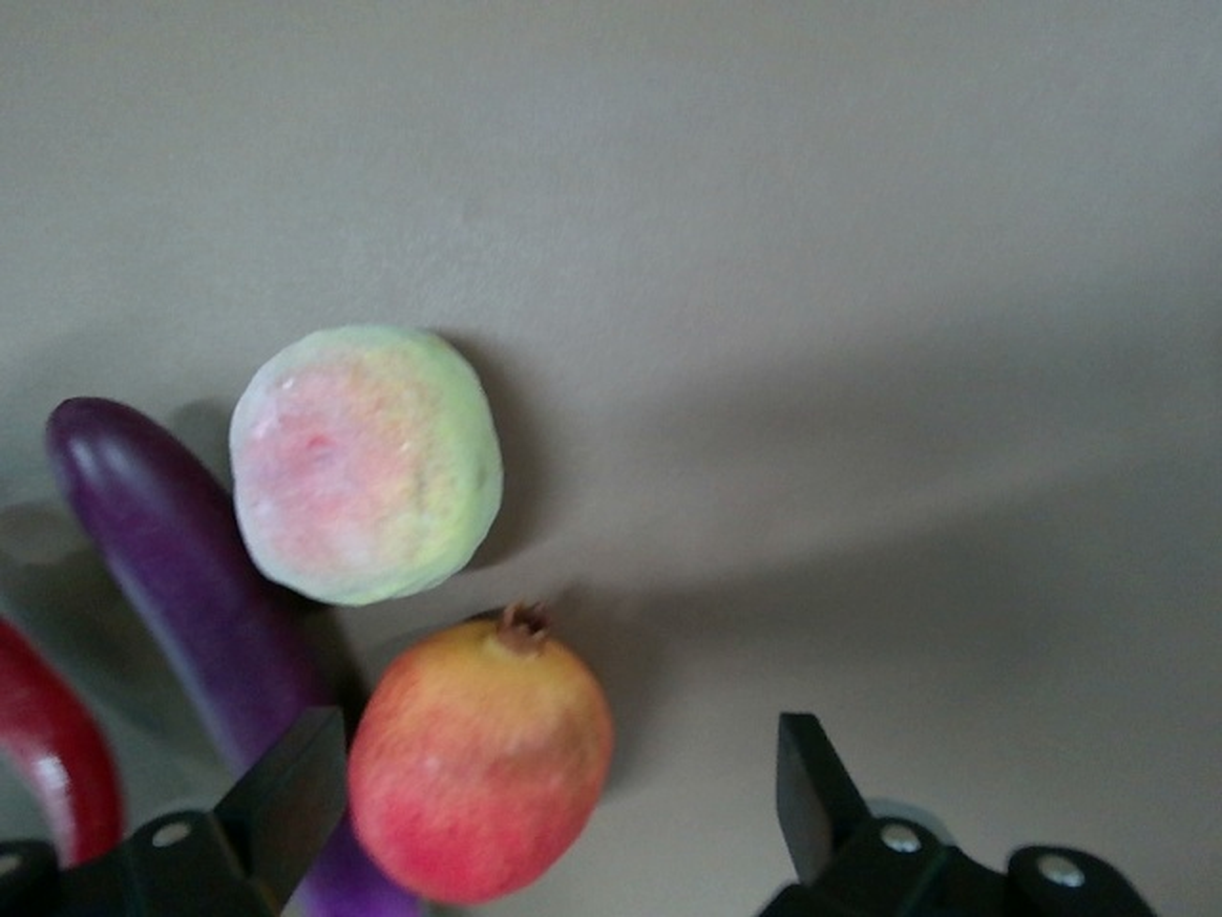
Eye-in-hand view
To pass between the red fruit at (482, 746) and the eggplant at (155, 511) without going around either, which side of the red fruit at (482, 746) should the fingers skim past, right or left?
left
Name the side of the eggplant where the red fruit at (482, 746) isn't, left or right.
left
